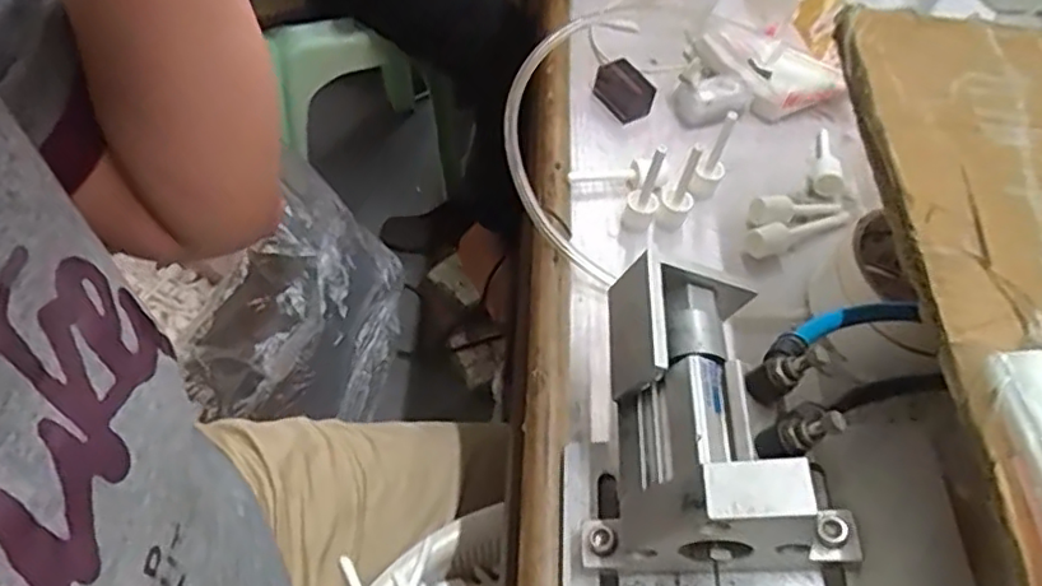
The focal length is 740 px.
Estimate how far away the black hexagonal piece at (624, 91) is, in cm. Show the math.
Edges: (599, 65), (647, 115)
Physical size ≈ 4.8 cm
Size in the image = √((647 - 599)² + (115 - 65)²) = 69 px
Depth = focal length × physical size / size in the image = 740 × 4.8 / 69 = 51.5 cm
